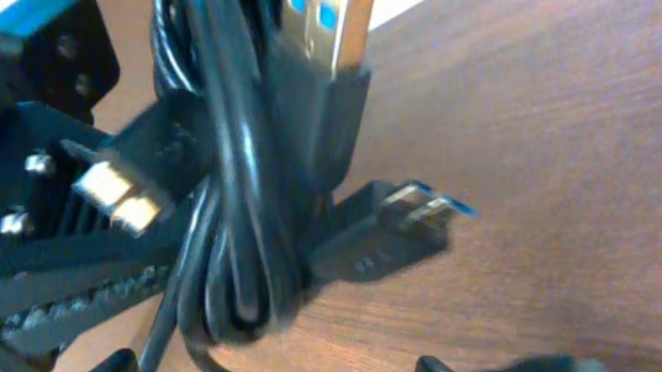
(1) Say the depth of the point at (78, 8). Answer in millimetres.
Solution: 177 millimetres.
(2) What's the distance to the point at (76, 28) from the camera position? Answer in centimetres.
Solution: 18 centimetres.
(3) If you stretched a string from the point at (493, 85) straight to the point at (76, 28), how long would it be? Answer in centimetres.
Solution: 32 centimetres.
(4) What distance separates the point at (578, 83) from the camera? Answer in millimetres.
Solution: 334 millimetres.
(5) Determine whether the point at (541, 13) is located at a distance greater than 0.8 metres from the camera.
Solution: Nope.
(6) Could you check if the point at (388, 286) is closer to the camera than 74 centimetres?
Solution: Yep.
